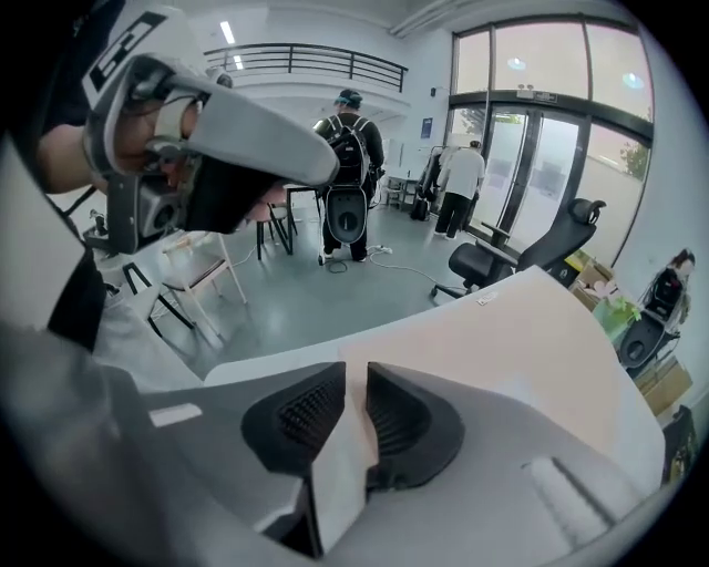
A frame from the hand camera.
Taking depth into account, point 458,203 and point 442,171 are 2.0 ft apart.
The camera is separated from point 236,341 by 3.0 ft.
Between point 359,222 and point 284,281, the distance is 2.7 ft.
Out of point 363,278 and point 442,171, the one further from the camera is point 442,171.
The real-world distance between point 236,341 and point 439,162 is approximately 12.1 ft.
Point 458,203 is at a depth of 7.3 ft.
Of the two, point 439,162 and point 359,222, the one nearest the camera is point 359,222.
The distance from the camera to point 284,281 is 4.6 ft.
